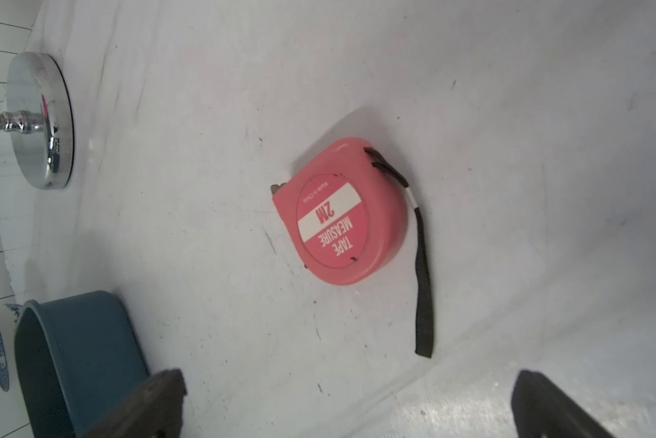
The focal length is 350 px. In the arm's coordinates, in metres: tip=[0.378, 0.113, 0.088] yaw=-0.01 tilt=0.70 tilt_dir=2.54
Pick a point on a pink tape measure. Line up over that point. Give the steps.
Pink tape measure: at (339, 204)
Going straight down, the gripper lands at: (443, 303)
Gap right in the image ~ -0.042 m
Gap up in the image ~ 0.040 m
Image right, in the arm's axes = (cos(yaw), sin(yaw)) = (cos(-0.01), sin(-0.01)) = (1.000, -0.010)
Image up, in the arm's axes = (-sin(yaw), cos(yaw)) = (0.010, 1.000)
Move = gap right * image right + gap up * image up = -0.042 * (1.000, -0.010) + 0.040 * (0.010, 1.000) = (-0.042, 0.040) m
Goal = tip + move = (0.378, 0.113) + (-0.042, 0.040) = (0.336, 0.153) m
Distance to move = sqrt((-0.042)**2 + 0.040**2) = 0.058 m
Lined up to begin with (within 0.02 m)? 0.058 >= 0.02, so no
